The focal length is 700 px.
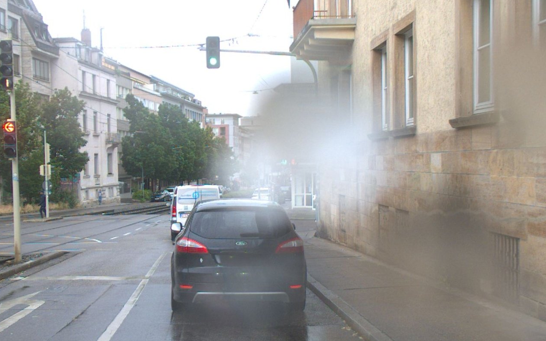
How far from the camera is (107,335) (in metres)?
7.63

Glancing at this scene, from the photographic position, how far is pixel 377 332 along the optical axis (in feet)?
24.5

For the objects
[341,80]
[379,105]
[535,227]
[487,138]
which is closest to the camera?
[535,227]

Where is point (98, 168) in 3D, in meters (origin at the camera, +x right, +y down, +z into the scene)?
(-18.90, -0.19, 74.63)

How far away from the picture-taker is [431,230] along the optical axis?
11.6m

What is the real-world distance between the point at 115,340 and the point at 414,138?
706cm

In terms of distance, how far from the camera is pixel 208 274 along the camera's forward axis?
8407 millimetres

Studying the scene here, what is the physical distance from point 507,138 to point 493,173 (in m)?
0.59

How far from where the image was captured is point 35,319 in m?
8.58

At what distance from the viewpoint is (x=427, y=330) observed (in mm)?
7291

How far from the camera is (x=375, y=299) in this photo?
9.48m

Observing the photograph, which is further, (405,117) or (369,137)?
(369,137)

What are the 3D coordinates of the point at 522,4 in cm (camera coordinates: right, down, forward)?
(289, -184, 835)

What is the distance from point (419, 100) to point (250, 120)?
37.2ft

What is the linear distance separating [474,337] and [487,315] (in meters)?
1.20

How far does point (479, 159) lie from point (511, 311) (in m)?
2.06

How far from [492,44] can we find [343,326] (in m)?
4.30

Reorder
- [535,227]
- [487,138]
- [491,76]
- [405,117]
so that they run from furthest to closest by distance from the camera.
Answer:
[405,117]
[491,76]
[487,138]
[535,227]

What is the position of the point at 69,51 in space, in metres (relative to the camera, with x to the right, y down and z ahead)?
(-21.02, -11.71, 71.05)

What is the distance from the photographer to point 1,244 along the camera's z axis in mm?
23793

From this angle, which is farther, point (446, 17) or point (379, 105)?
point (379, 105)

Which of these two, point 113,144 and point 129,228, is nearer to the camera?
point 129,228

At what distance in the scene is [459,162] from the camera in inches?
407
